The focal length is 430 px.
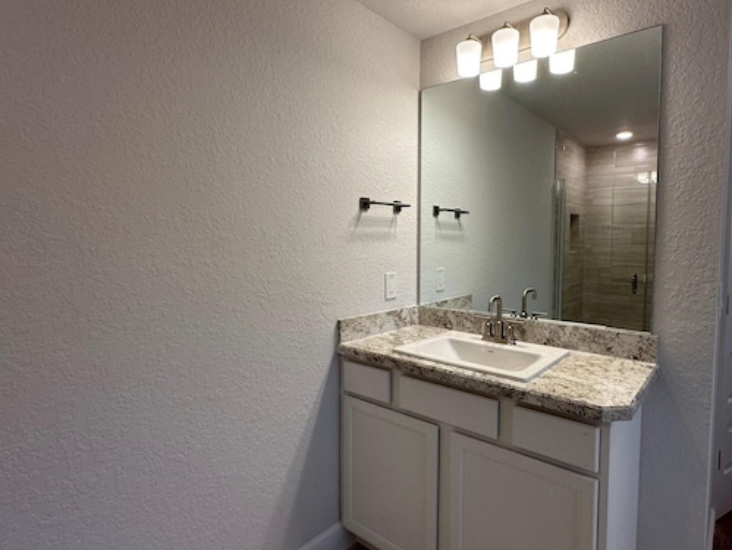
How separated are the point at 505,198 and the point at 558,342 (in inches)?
29.4

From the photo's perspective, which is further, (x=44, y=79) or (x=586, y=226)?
(x=586, y=226)

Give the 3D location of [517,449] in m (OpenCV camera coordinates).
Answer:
(0.47, 0.54, 1.30)

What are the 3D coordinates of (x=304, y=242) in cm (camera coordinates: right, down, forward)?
(-23, -13, 167)

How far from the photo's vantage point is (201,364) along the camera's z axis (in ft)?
4.67

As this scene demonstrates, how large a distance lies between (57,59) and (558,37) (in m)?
1.67

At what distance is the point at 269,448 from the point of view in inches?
63.7

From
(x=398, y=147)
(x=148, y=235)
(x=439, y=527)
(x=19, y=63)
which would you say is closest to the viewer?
(x=19, y=63)

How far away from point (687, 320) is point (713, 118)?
0.69 meters

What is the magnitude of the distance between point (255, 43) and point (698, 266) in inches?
67.0

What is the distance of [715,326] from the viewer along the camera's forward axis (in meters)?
1.34

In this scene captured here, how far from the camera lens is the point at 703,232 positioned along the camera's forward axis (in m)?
1.34

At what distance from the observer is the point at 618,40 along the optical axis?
1488 mm

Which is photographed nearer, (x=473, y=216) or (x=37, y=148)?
(x=37, y=148)

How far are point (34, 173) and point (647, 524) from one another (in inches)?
86.6

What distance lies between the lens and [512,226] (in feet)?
6.59

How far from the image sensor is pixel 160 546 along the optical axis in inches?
53.7

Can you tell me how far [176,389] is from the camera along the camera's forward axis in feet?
4.51

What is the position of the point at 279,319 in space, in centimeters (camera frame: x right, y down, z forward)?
(-31, 16, 162)

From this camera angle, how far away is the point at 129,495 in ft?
4.26

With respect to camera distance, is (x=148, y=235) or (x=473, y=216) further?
(x=473, y=216)

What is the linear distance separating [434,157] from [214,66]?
108 centimetres

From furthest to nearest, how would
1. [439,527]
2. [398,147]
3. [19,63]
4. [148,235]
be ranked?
1. [398,147]
2. [439,527]
3. [148,235]
4. [19,63]
